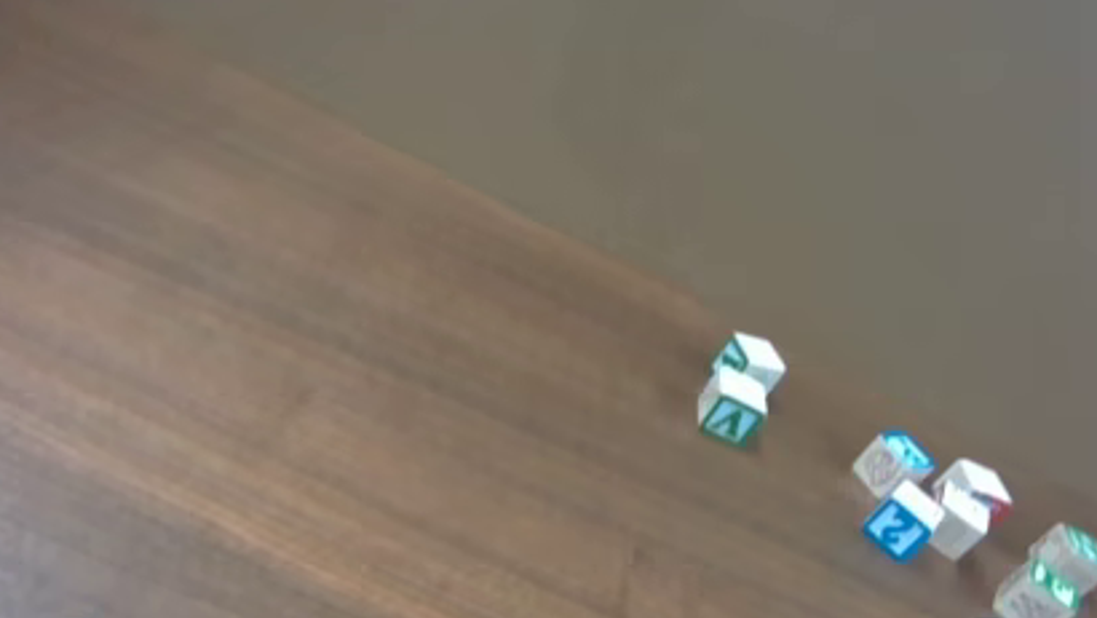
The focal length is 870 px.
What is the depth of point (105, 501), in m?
0.304
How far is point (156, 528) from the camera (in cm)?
30.5
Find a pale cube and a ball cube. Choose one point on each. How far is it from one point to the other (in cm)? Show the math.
Pale cube: at (1063, 549), depth ≈ 54.5 cm
Ball cube: at (892, 464), depth ≈ 53.3 cm
Offset across the image ≈ 12.7 cm
Depth offset = 54.5 − 53.3 = 1.2 cm
Total distance = √(offset across the image² + depth offset²) = √(12.7² + 1.2²) = 12.8 cm
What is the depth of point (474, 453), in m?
0.410
